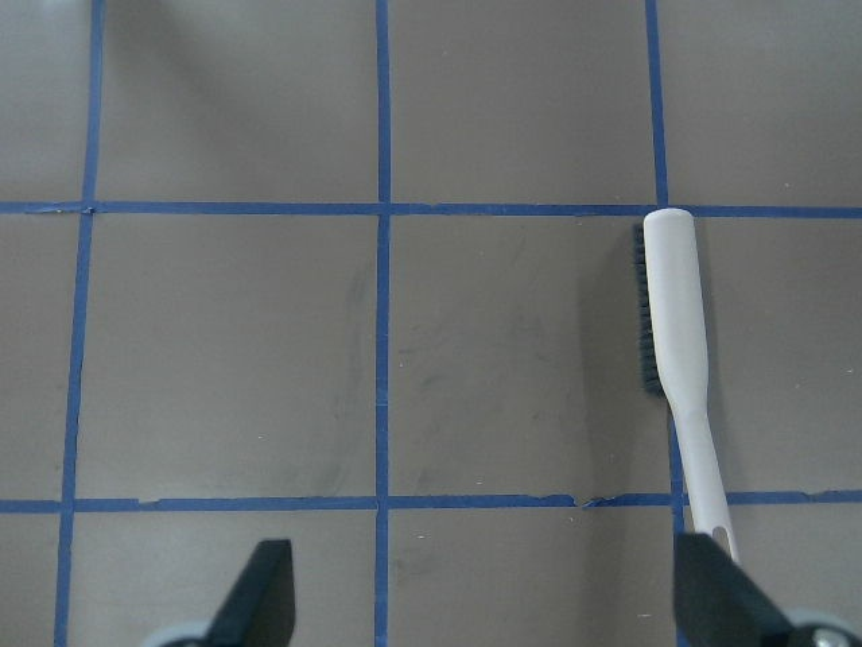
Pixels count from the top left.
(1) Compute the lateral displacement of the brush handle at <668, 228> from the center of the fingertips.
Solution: right: 166 millimetres
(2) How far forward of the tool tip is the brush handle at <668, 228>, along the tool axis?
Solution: 325 millimetres
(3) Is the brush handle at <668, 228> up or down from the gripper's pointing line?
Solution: up
